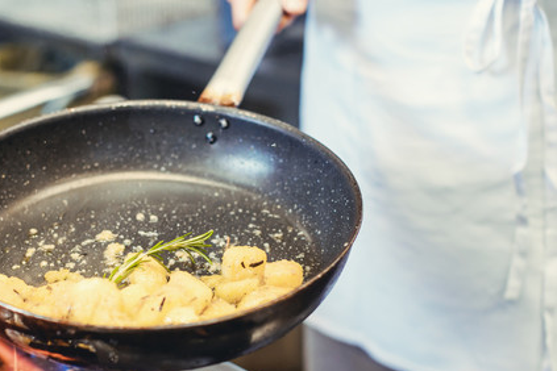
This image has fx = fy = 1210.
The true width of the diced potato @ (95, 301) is three centimetres.
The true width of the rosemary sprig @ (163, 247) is two centimetres.
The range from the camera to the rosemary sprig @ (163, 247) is seventy-eight centimetres.
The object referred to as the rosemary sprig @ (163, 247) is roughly seven centimetres long.
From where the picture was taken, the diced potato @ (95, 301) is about seventy-one centimetres away.
